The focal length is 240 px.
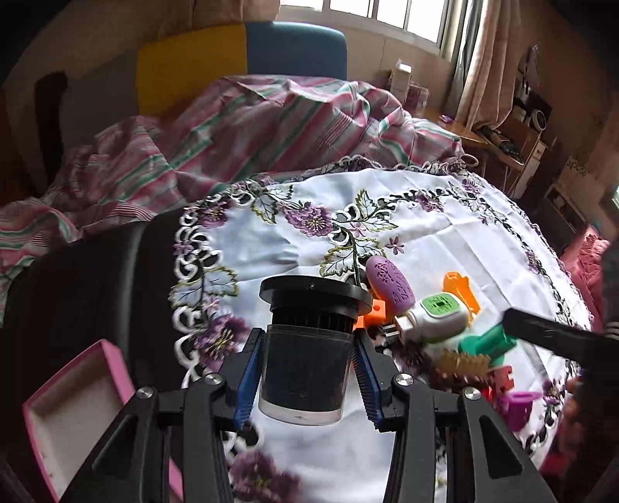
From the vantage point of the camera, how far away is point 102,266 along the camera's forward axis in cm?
24.8

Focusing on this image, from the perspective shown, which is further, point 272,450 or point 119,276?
point 119,276

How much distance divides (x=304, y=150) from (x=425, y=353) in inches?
16.96

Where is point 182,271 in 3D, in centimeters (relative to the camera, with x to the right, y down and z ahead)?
(-14.4, 0.1, 24.8)

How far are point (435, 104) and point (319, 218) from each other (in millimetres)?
1489

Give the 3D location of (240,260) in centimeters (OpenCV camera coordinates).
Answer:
(-7.8, -1.2, 26.7)

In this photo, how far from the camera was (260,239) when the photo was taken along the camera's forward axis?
289 millimetres

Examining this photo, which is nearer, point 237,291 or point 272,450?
point 272,450

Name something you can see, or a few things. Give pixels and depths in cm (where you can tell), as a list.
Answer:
- dark jar [306,371]: 9.3 cm
- striped sheet [251,127]: 44.4 cm
- bench [426,233]: 33.0 cm
- pink box [73,418]

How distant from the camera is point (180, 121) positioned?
450mm

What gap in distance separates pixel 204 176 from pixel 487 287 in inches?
22.55

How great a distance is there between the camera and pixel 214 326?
0.21 metres

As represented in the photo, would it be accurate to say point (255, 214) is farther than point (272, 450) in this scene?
Yes

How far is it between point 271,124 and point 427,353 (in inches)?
19.97

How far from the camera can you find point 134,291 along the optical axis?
22.9cm

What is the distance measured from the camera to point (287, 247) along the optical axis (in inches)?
11.15

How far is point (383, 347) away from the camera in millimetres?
220

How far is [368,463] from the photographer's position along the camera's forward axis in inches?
5.78
